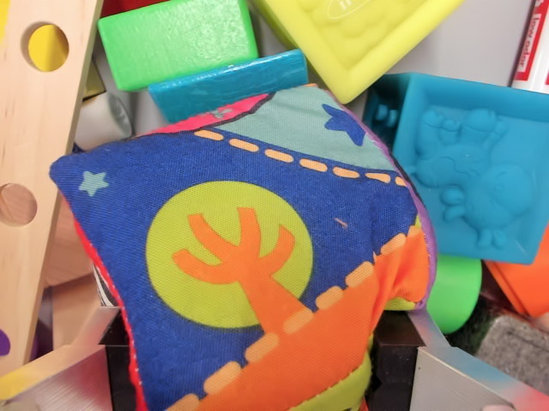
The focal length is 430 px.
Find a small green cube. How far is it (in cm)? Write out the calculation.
Pixel: (172, 38)
Edge pixels: (107, 56), (249, 19)
Span in pixels = √((249 - 107)² + (56 - 19)²) = 147 px
Physical span ≈ 4.5 cm
Depth = focal length · physical span / span in pixels = 430 · 4.5 / 147 = 13.2 cm
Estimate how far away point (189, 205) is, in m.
0.08
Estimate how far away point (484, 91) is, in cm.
13.2
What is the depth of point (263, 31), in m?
0.17
